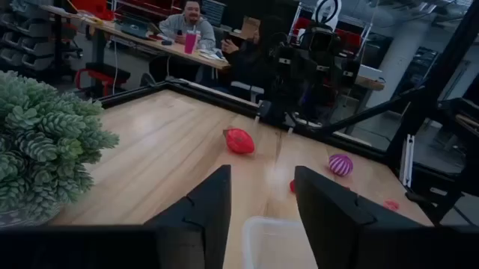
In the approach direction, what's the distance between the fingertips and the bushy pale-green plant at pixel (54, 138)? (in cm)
About 9.8 cm
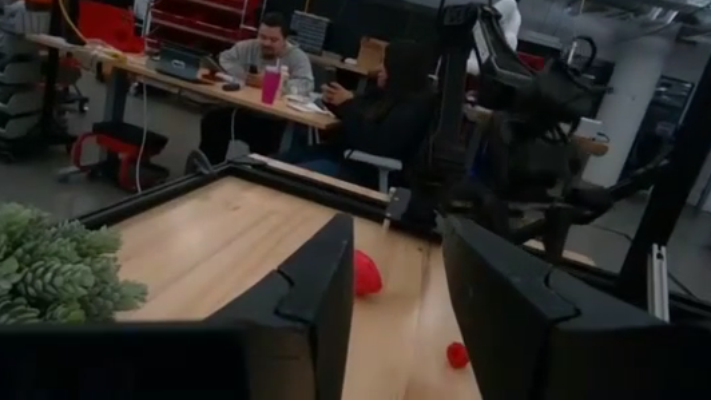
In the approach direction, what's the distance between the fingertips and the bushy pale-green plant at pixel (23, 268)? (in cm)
About 9.9 cm
